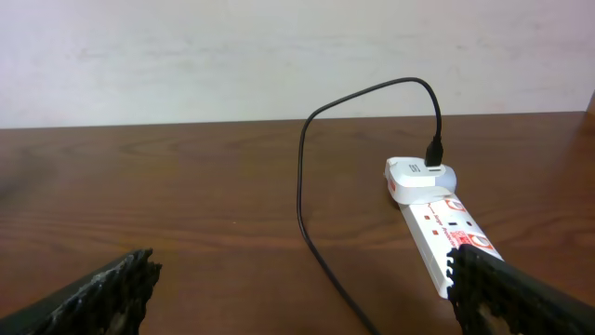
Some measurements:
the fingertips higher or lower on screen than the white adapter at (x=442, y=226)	Lower.
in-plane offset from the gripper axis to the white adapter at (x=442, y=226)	Right: 5.7in / down: 4.2in.
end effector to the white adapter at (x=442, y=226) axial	6.9in.
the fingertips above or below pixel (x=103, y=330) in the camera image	Above.
